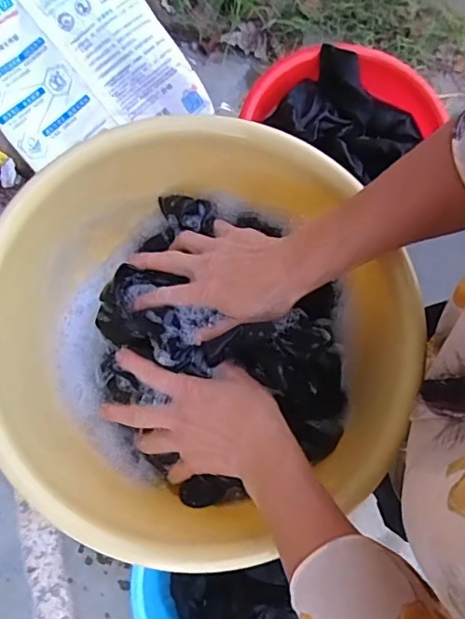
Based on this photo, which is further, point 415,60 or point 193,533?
point 415,60

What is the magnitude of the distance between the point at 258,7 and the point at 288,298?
1398 millimetres

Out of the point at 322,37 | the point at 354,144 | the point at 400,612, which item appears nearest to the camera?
the point at 400,612

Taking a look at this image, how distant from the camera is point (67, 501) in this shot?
0.404 metres

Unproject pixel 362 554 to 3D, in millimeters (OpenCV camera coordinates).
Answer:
(87, 163, 337)

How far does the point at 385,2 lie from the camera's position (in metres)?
1.629

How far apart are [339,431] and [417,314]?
132 millimetres

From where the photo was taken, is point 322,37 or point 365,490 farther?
point 322,37

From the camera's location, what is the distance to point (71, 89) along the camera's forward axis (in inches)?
36.20

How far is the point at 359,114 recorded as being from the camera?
2.858ft

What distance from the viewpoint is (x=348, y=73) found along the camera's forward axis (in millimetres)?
833

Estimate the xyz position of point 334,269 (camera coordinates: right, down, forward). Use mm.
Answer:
(84, -32, 432)

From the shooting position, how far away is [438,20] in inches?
64.07

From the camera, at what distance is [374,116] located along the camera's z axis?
34.12 inches

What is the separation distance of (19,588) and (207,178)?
2.588 ft

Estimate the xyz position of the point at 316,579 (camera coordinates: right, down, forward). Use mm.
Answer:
(55, 177, 332)

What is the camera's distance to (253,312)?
0.451 meters

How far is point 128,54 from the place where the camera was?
0.928 meters

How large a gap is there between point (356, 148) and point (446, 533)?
662 millimetres

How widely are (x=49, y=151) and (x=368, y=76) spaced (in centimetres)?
54.4

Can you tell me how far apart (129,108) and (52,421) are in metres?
0.668

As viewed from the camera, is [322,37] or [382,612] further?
[322,37]

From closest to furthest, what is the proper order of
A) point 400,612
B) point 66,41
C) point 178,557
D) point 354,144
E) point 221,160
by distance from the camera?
point 400,612
point 178,557
point 221,160
point 354,144
point 66,41
